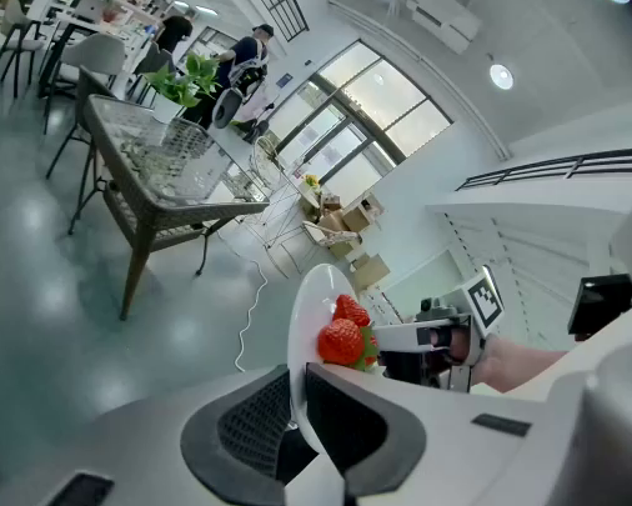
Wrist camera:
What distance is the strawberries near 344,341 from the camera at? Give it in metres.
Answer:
0.123
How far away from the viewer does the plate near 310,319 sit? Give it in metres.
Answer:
0.120
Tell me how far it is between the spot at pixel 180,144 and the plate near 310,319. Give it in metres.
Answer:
0.826
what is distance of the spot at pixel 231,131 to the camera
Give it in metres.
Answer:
3.837
